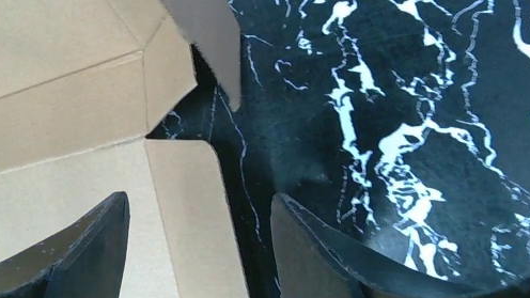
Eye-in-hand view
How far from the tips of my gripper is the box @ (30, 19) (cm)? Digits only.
16.2
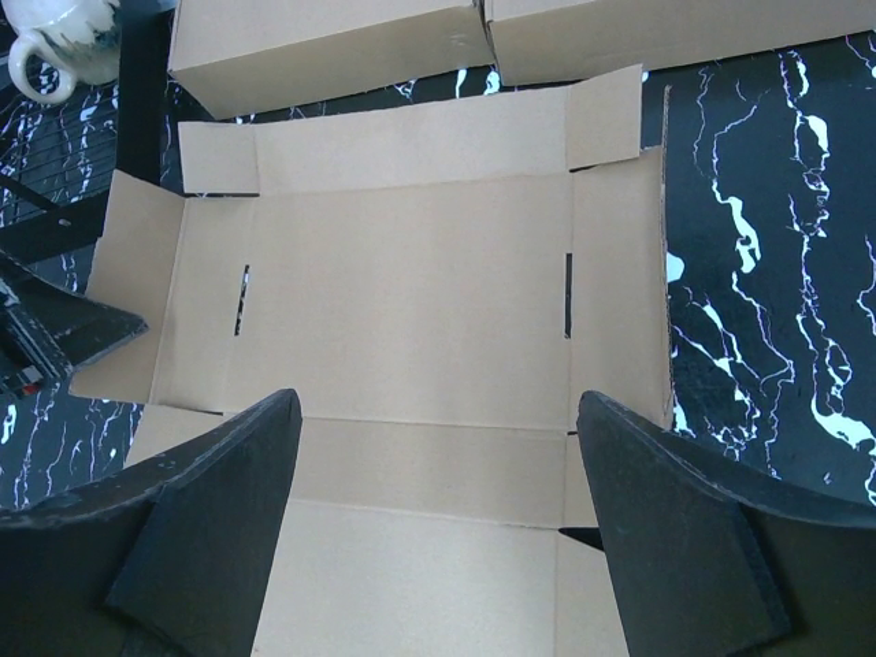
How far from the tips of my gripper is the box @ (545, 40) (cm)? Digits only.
31.8
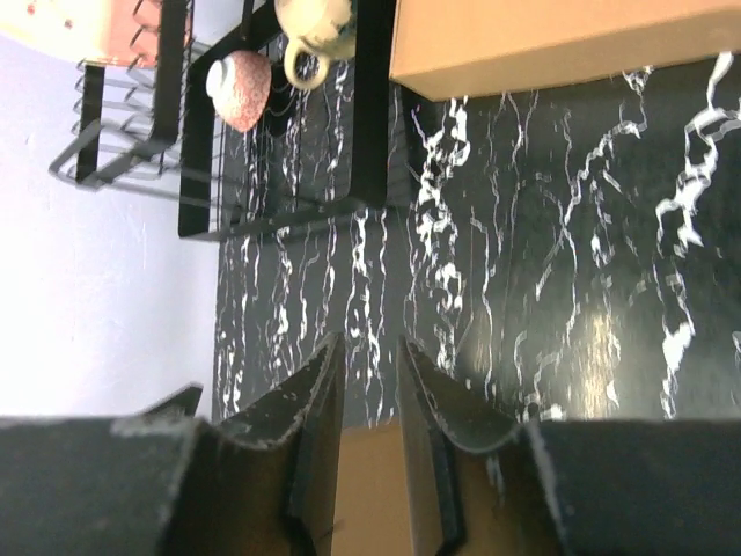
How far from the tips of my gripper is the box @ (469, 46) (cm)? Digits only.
27.4
